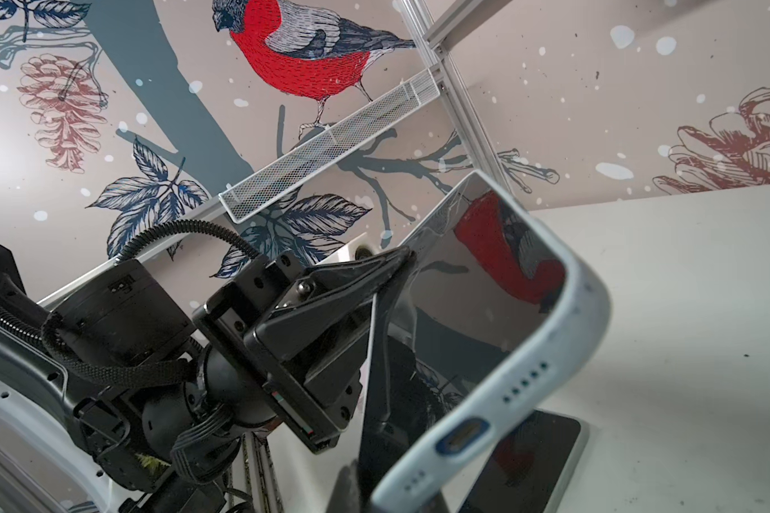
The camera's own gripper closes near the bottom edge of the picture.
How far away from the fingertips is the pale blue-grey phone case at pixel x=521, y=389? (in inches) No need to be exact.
2 in
